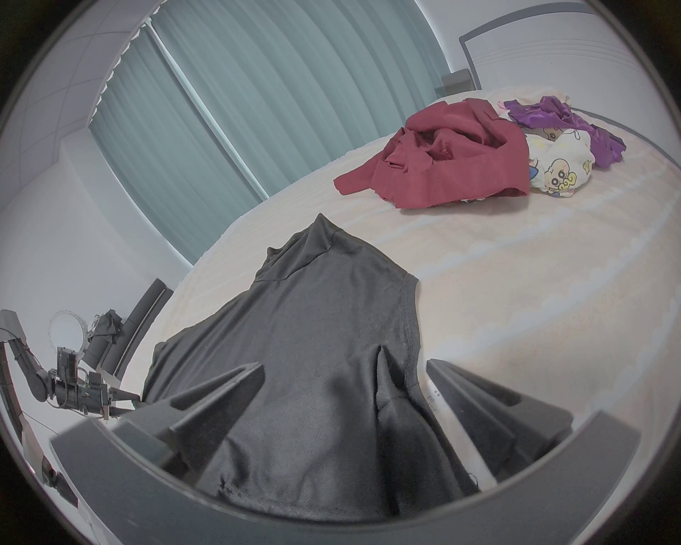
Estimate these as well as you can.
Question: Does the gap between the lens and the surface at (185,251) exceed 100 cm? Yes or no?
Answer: yes

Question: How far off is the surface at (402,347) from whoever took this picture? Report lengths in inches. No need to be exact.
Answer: 5 in

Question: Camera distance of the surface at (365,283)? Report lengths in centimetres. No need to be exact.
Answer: 18 cm

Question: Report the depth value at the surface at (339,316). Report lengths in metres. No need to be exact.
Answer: 0.17 m

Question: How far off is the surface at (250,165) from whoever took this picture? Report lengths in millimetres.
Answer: 1340 mm

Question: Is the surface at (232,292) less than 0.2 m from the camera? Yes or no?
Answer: no

